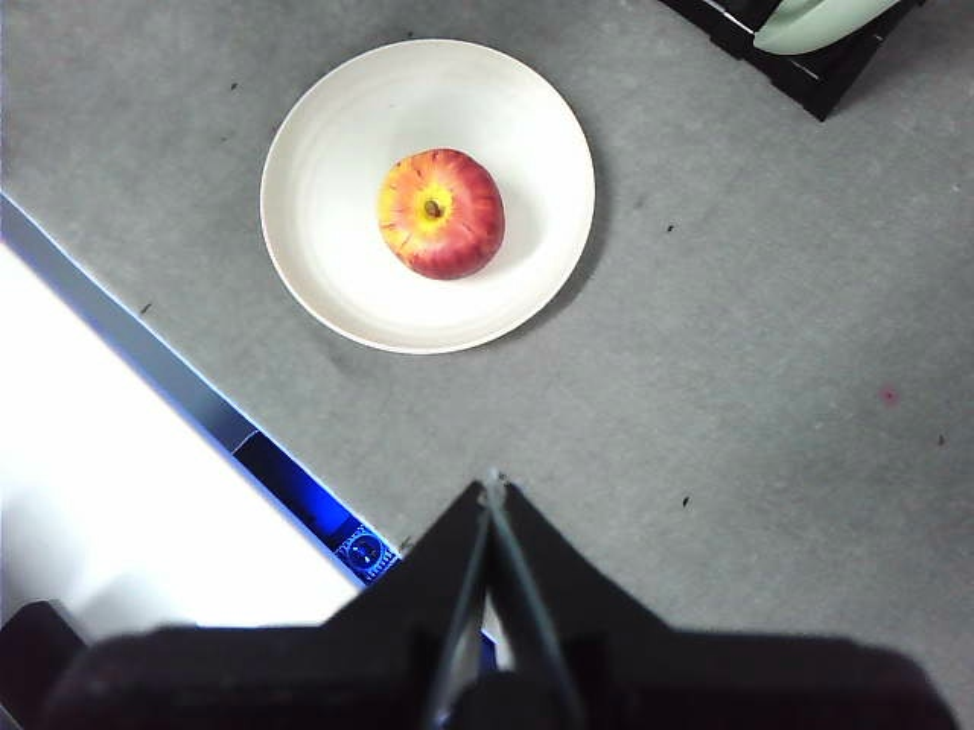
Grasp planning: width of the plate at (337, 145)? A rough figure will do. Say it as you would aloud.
Two hundred millimetres.
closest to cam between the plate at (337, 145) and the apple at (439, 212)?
The apple.
